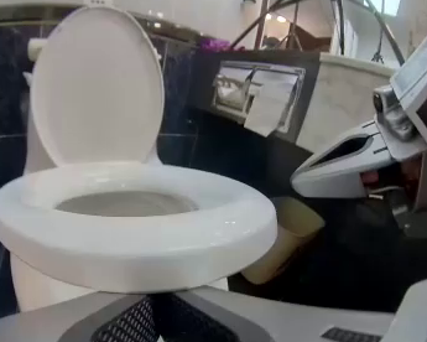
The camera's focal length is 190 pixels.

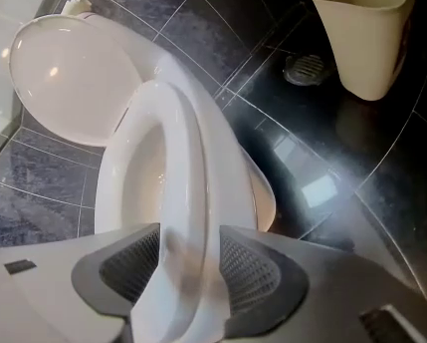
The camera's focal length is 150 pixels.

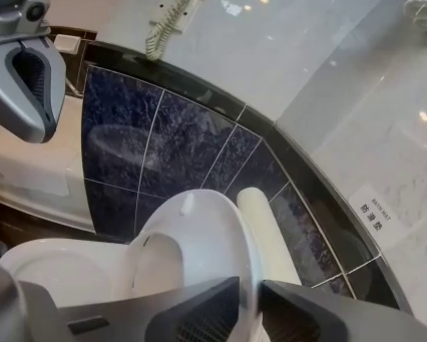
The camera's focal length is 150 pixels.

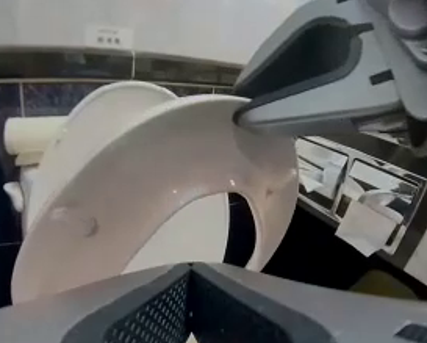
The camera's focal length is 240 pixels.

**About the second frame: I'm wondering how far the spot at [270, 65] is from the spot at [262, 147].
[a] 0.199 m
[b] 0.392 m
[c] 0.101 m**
b

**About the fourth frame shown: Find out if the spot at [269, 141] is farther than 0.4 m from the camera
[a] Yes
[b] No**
b

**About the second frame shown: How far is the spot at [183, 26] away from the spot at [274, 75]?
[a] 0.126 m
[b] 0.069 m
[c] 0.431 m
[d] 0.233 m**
c

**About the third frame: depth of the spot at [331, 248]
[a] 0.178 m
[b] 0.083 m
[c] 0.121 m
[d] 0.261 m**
a

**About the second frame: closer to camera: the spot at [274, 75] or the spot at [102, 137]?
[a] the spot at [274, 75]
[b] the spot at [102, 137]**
b

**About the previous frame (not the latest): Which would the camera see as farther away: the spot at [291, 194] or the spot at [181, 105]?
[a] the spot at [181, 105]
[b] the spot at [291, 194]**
a

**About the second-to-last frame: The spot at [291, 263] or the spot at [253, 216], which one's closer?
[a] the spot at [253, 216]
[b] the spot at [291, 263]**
b

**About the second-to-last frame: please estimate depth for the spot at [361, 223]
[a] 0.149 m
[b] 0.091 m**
a

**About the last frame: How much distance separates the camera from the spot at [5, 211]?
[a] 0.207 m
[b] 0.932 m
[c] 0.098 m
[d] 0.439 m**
d

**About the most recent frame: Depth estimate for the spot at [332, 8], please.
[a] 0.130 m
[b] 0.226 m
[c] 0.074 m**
a

